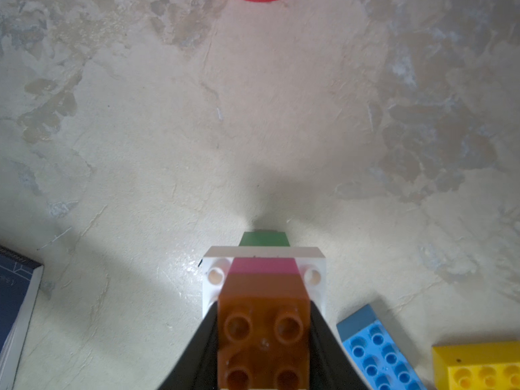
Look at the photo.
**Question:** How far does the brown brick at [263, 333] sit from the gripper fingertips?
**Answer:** roughly 1.2cm

